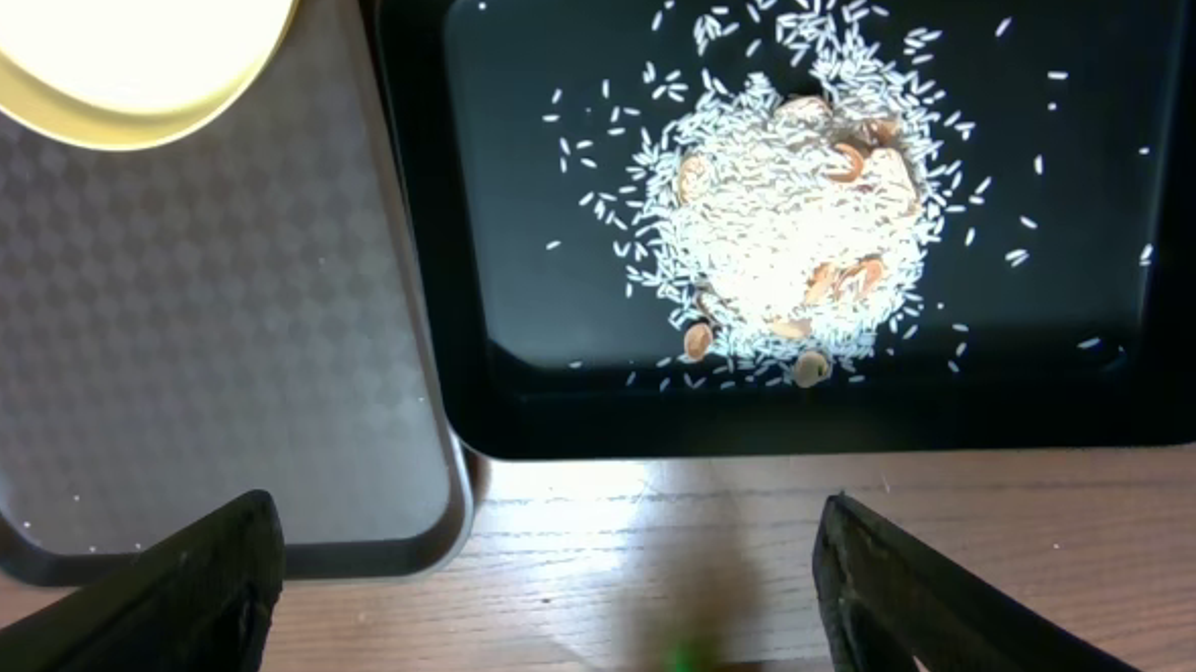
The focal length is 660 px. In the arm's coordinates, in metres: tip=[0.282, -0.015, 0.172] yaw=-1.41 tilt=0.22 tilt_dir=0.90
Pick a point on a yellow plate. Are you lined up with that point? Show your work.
Yellow plate: at (110, 41)
Where the gripper would land: (610, 281)
Error right in the image: about -0.212 m
Error up in the image: about 0.095 m
Image right, in the arm's axes = (cos(yaw), sin(yaw)) = (cos(-1.41), sin(-1.41)) = (0.160, -0.987)
Image up, in the arm's axes = (-sin(yaw), cos(yaw)) = (0.987, 0.160)
Move = error right * image right + error up * image up = -0.212 * (0.160, -0.987) + 0.095 * (0.987, 0.160) = (0.060, 0.224) m
New position = tip + move = (0.282, -0.015) + (0.060, 0.224) = (0.342, 0.209) m
Distance to move = sqrt(0.060^2 + 0.224^2) = 0.232 m
Lined up (within 0.02 m)? 0.232 >= 0.02, so no
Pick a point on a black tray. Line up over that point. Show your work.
Black tray: at (508, 23)
Where the gripper would land: (610, 281)
Error right in the image: about -0.041 m
Error up in the image: about 0.098 m
Image right, in the arm's axes = (cos(yaw), sin(yaw)) = (cos(-1.41), sin(-1.41)) = (0.160, -0.987)
Image up, in the arm's axes = (-sin(yaw), cos(yaw)) = (0.987, 0.160)
Move = error right * image right + error up * image up = -0.041 * (0.160, -0.987) + 0.098 * (0.987, 0.160) = (0.090, 0.056) m
New position = tip + move = (0.282, -0.015) + (0.090, 0.056) = (0.372, 0.041) m
Distance to move = sqrt(0.090^2 + 0.056^2) = 0.106 m
Already lined up (within 0.02 m)? 0.106 >= 0.02, so no
